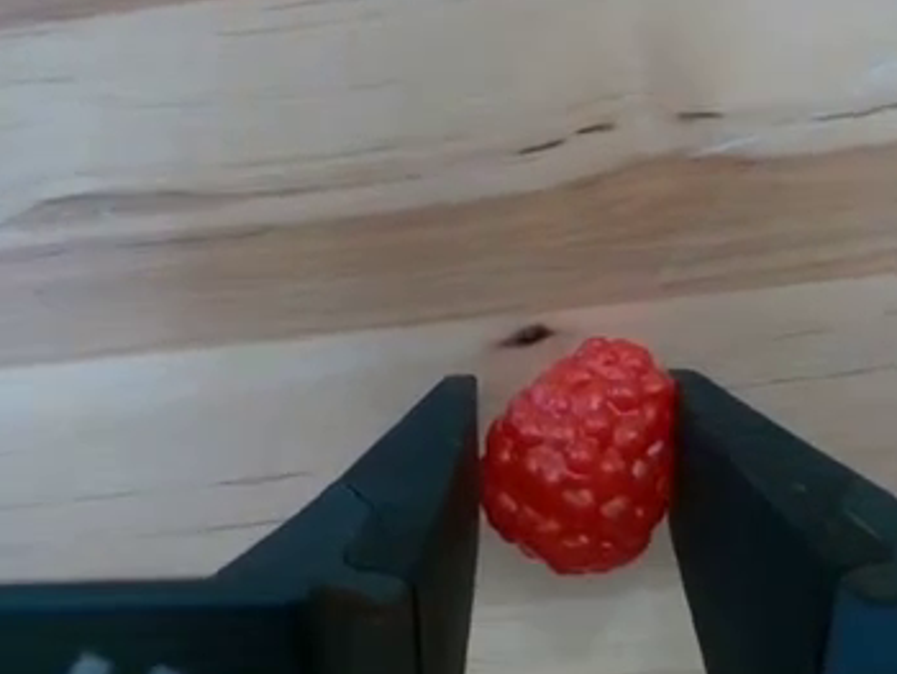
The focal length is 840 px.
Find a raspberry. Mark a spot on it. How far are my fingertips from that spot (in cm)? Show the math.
Where the fingertips would meet: at (582, 412), depth ≈ 10.9 cm
Raspberry: at (580, 454), depth ≈ 9.4 cm
Ahead = object depth − fingertip depth = 9.4 − 10.9 = -1.5 cm
Right of the fingertips ≈ -0.2 cm
Down from the fingertips ≈ 0.2 cm
Distance = √(ahead² + right² + down²) = √((-1.5)² + (-0.2)² + 0.2²) = 1.5 cm
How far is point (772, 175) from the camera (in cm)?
10.4
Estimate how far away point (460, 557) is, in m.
0.081
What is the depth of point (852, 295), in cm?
10.8
